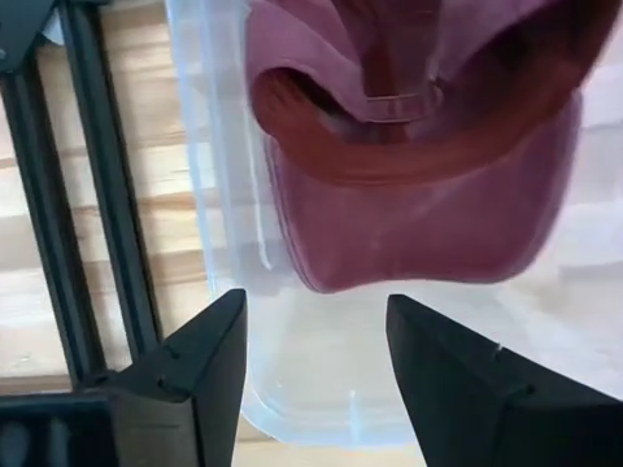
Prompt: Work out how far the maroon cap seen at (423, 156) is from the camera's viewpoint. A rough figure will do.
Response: Estimated at 26 centimeters.

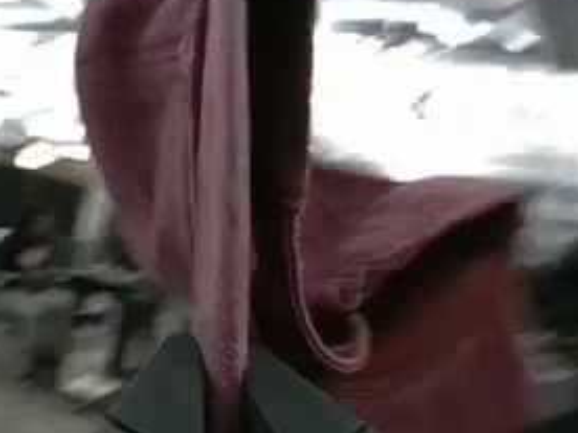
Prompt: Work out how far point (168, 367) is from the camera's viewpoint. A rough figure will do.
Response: Estimated at 9 centimeters.

